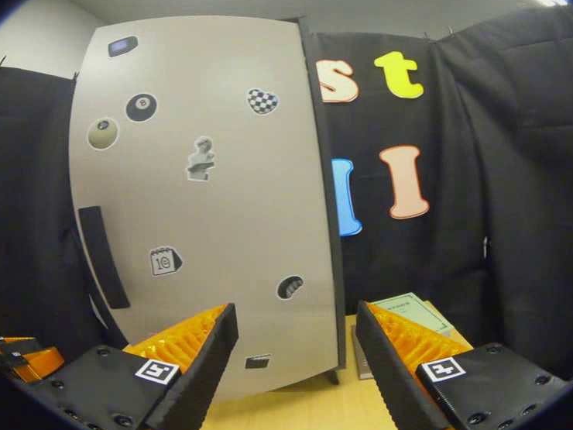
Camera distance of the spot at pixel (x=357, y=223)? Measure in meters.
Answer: The distance from the camera to the spot at pixel (x=357, y=223) comes out to 0.85 meters.
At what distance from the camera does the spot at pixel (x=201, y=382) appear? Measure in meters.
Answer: The camera is separated from the spot at pixel (x=201, y=382) by 0.08 meters.
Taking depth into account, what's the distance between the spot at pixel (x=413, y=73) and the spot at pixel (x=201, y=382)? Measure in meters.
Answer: The spot at pixel (x=413, y=73) and the spot at pixel (x=201, y=382) sit about 1.22 meters from each other.
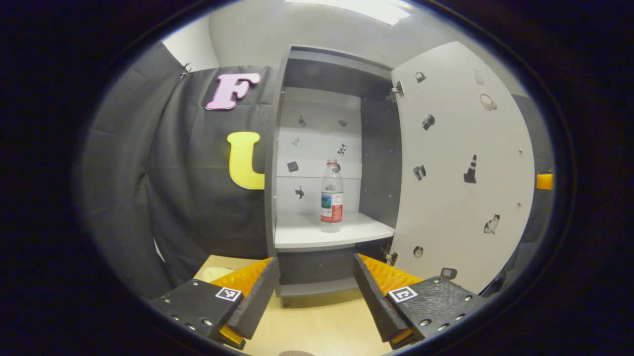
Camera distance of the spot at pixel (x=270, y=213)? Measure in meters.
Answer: The distance from the camera to the spot at pixel (x=270, y=213) comes out to 0.31 meters.
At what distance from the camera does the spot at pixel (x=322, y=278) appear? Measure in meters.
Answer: The camera is separated from the spot at pixel (x=322, y=278) by 0.43 meters.
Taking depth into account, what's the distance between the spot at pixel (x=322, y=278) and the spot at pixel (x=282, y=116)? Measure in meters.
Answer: The spot at pixel (x=322, y=278) and the spot at pixel (x=282, y=116) sit about 0.71 meters from each other.
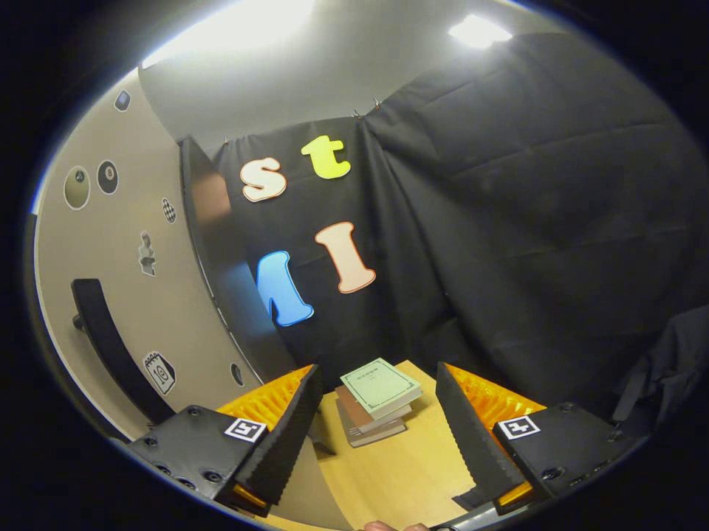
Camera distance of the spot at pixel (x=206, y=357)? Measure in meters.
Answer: The distance from the camera to the spot at pixel (x=206, y=357) comes out to 0.25 meters.
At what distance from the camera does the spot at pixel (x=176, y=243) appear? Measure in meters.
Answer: The camera is separated from the spot at pixel (x=176, y=243) by 0.28 meters.
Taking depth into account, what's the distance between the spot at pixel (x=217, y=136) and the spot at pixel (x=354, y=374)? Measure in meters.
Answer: The spot at pixel (x=217, y=136) and the spot at pixel (x=354, y=374) sit about 1.31 meters from each other.
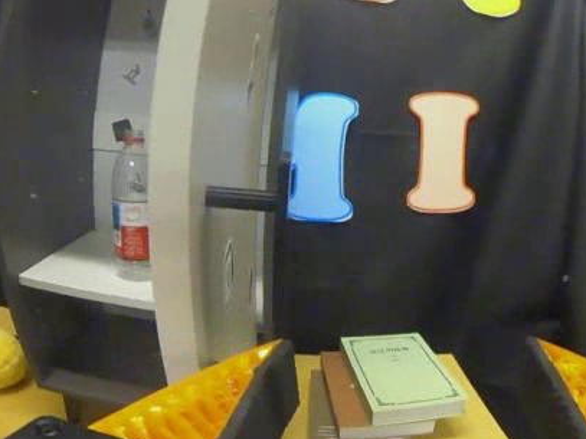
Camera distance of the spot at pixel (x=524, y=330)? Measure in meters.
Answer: The distance from the camera to the spot at pixel (x=524, y=330) comes out to 0.99 meters.
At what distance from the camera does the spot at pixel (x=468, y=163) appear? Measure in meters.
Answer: The camera is separated from the spot at pixel (x=468, y=163) by 0.98 meters.
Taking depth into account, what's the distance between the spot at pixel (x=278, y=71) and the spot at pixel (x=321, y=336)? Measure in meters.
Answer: The spot at pixel (x=278, y=71) and the spot at pixel (x=321, y=336) sit about 0.78 meters from each other.
